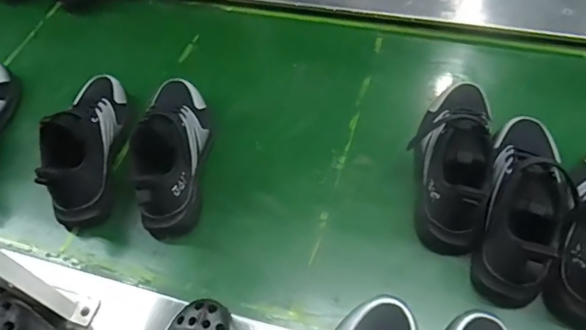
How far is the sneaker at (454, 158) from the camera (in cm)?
62.3
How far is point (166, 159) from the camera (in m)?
0.621
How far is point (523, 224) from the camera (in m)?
0.533
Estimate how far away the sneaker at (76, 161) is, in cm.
67.4
